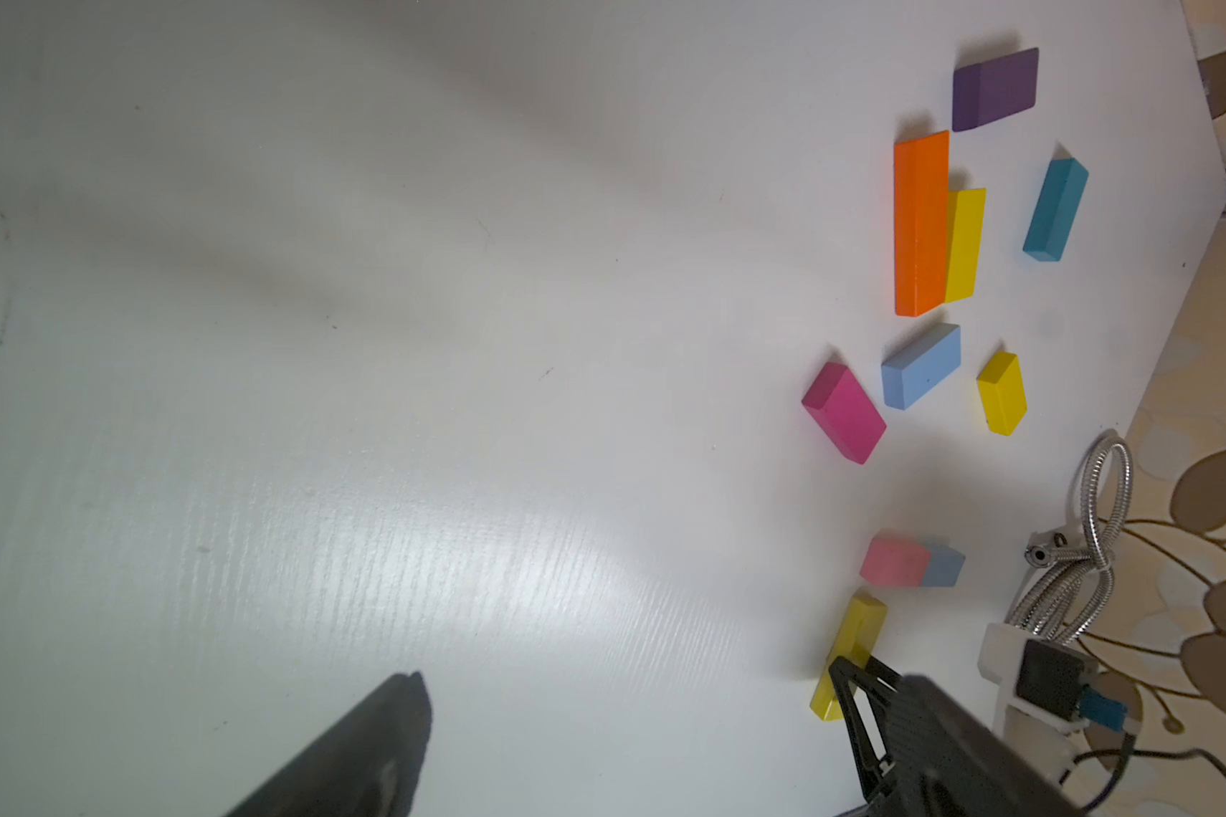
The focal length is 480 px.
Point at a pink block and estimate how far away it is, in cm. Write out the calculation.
Position in the image: (836, 401)
Edges: (823, 430), (867, 396)
Apparent size = sqrt((867 - 823)^2 + (430 - 396)^2) = 56 px
Actual size ≈ 3.3 cm
Depth = focal length * actual size / apparent size = 480 * 3.3 / 56 = 28.3 cm
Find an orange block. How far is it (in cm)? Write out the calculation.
Position in the image: (922, 156)
Edges: (895, 223), (947, 223)
Apparent size = 947 - 895 = 52 px
Actual size ≈ 2.9 cm
Depth = focal length * actual size / apparent size = 480 * 2.9 / 52 = 26.8 cm
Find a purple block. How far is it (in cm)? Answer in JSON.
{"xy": [994, 87], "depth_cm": 26.8}
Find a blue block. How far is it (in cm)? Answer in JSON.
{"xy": [1065, 180], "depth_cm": 33.2}
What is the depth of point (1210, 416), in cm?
57.9
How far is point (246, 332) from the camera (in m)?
0.143
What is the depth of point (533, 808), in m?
0.250
